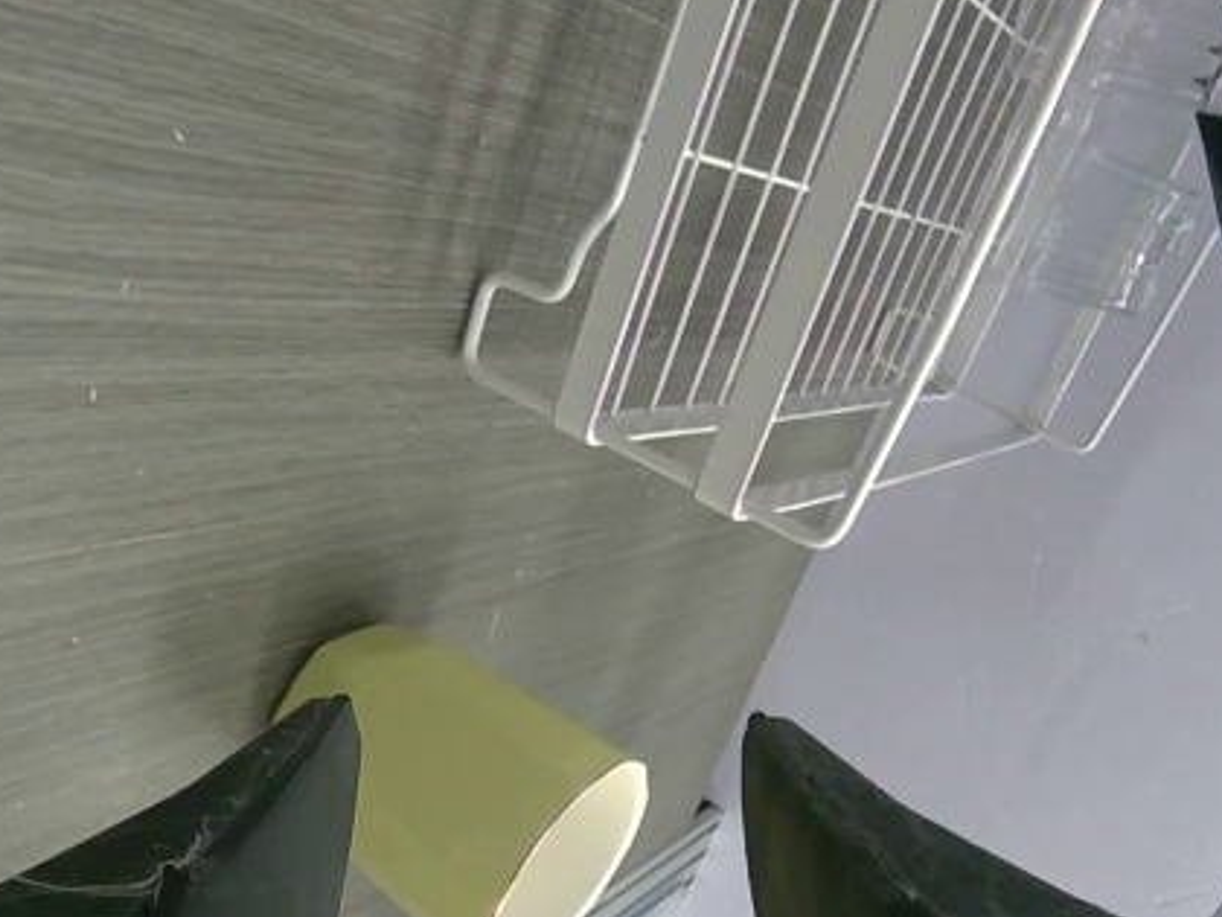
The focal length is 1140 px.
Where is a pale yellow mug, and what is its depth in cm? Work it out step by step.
Location: (498, 810)
Edges: (384, 891), (511, 686)
Size in pixels = sqrt((511 - 384)**2 + (891 - 686)**2) = 241 px
Physical size ~ 7.6 cm
Depth = focal length * physical size / size in pixels = 1140 * 7.6 / 241 = 36.0 cm
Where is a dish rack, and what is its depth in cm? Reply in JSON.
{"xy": [810, 278], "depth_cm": 29.5}
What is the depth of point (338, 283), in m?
0.314
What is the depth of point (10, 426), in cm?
25.6
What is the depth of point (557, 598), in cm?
51.5
